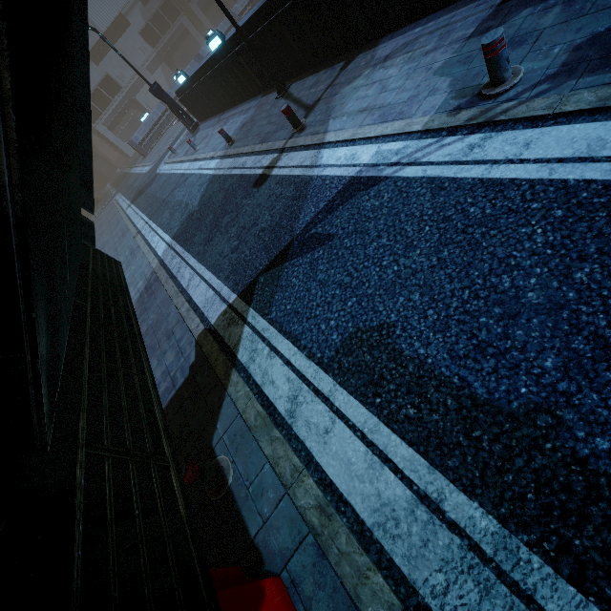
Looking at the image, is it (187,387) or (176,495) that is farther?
(187,387)

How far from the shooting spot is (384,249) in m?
3.79

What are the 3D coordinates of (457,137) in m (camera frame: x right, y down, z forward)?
(1.99, -2.19, 3.99)

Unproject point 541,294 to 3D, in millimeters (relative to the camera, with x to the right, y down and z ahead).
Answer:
(1894, -88, 2449)

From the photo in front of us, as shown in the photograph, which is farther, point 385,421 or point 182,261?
point 182,261

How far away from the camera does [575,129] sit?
3000 mm

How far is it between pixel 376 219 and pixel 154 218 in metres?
12.8

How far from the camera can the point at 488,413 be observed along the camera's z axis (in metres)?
2.28

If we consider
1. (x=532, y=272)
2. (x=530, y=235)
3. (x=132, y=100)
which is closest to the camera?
(x=532, y=272)

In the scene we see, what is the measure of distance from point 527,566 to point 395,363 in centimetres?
157

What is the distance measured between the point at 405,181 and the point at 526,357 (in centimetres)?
282

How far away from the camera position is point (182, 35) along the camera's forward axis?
51562mm

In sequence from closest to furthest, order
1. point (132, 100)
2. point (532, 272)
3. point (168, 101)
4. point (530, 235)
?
point (532, 272) → point (530, 235) → point (168, 101) → point (132, 100)

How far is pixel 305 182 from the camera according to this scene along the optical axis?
6.05m

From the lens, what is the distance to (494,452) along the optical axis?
2.15 metres

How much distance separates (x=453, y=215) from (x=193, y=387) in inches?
174

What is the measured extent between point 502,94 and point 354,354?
3.74 meters

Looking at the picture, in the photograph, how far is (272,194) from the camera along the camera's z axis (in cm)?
680

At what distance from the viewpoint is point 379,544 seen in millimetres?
2336

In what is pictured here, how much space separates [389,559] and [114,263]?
5031 millimetres

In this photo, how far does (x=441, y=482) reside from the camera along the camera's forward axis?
2256 millimetres

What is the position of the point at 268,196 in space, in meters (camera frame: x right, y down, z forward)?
(-0.83, -2.46, 6.89)

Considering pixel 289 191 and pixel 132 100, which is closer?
pixel 289 191
